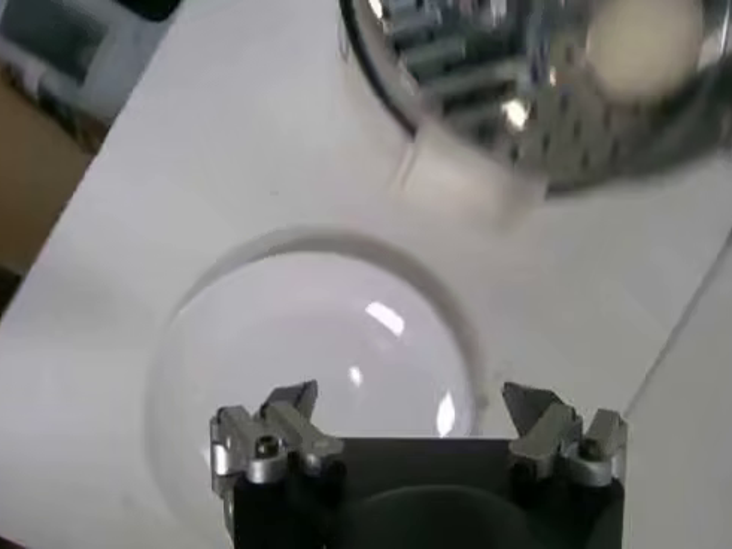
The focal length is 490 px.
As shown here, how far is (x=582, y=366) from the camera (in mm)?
508

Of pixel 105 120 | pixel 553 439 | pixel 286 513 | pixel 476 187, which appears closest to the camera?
pixel 286 513

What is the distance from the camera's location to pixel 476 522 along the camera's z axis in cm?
12.5

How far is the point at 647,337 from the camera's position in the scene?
0.511 metres

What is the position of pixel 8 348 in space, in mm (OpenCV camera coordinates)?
(-335, 69, 470)

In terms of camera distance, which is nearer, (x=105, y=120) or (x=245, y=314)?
(x=245, y=314)

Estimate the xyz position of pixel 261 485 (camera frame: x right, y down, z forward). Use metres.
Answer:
(-0.031, 0.062, 0.144)

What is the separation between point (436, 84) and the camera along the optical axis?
0.332 metres

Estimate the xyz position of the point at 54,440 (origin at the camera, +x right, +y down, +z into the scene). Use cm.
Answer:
(-29.9, 16.0, 47.9)

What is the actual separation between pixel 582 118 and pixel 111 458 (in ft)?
1.691

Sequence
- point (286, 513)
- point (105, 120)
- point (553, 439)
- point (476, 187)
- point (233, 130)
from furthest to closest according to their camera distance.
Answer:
point (105, 120), point (233, 130), point (476, 187), point (553, 439), point (286, 513)

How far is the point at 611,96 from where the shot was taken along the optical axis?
0.335 metres

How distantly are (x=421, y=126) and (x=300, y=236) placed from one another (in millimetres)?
219

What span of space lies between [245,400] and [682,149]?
0.417 meters

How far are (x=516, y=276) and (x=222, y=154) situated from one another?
313mm

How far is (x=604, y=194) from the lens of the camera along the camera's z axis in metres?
0.495

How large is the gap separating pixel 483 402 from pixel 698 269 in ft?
0.900

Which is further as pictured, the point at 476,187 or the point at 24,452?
the point at 24,452

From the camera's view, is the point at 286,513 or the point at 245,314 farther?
the point at 245,314

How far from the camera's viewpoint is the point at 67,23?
901 mm

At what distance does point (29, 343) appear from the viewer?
0.470m

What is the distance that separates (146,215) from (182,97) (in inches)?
4.53

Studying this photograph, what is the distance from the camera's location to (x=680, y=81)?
0.313m
